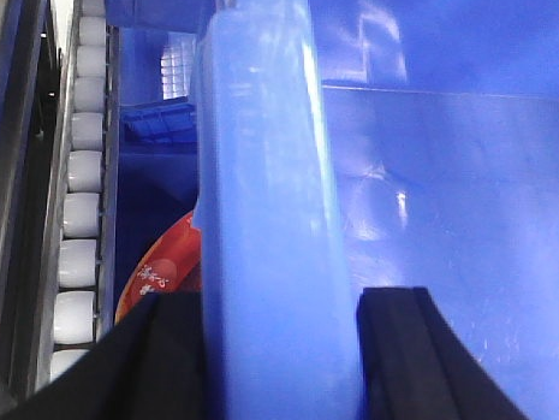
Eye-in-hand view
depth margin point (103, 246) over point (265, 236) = 310 millimetres.
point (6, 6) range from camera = 453 millimetres.
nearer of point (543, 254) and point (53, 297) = Point (543, 254).
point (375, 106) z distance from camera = 329 millimetres.
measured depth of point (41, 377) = 358 millimetres.
